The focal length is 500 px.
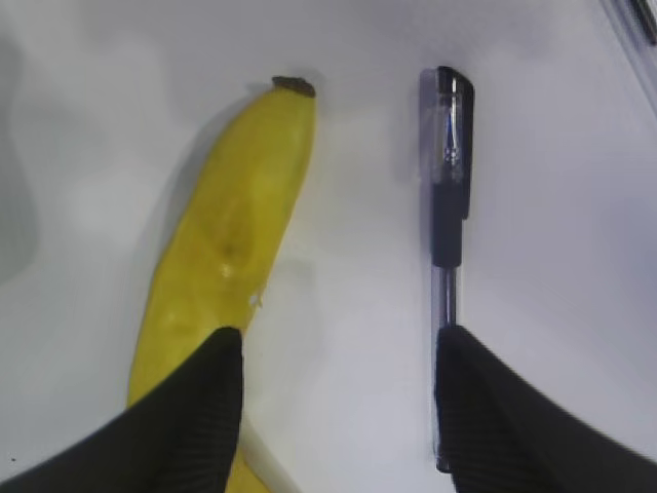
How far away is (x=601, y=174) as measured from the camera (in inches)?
6.94

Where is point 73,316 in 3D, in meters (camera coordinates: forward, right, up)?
(0.198, -0.100, -0.034)

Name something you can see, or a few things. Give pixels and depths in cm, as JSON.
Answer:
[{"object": "pen", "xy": [448, 205], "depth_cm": 17.4}, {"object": "banana", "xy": [231, 236], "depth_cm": 15.4}]

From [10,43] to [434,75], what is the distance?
5.82 inches

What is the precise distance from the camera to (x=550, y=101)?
0.172 metres

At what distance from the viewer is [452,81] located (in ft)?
0.548

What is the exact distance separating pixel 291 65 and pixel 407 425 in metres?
0.144

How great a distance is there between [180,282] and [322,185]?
6.0 centimetres

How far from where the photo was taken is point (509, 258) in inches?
7.25

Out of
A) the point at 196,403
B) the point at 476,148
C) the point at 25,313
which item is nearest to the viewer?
the point at 196,403

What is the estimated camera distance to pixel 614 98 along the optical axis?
171 millimetres

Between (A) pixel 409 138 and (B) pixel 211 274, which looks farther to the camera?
(A) pixel 409 138

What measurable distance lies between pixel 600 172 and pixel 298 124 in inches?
4.17

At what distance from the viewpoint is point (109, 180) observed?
186mm

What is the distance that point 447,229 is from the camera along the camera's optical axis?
0.580 ft

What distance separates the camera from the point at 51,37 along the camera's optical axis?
17.7cm

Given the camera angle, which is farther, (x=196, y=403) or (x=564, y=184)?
(x=564, y=184)

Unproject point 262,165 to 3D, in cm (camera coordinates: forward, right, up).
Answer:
(15.3, -2.0, 1.9)
